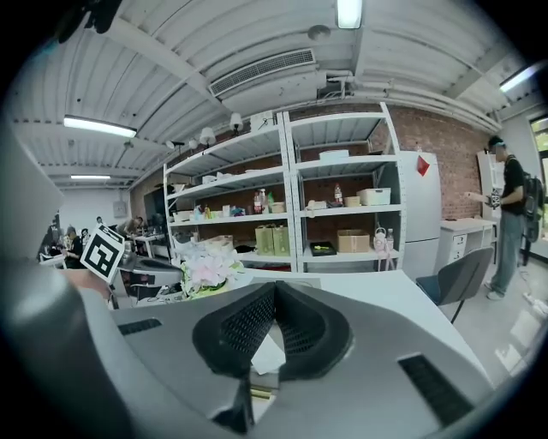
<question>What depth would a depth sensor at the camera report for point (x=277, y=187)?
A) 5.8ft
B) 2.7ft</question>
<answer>A</answer>
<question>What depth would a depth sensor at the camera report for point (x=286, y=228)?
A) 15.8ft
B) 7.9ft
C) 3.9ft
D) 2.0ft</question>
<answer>C</answer>
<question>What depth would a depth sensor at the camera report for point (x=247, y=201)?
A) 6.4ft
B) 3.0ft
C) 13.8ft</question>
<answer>A</answer>
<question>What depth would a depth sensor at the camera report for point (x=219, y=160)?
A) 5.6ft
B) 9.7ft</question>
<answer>A</answer>
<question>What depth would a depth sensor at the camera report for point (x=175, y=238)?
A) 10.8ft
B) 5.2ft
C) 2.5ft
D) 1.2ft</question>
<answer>B</answer>
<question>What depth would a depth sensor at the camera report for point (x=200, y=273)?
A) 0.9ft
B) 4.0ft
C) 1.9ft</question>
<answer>A</answer>
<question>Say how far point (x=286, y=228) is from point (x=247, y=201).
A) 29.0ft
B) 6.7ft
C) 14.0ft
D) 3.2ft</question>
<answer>D</answer>
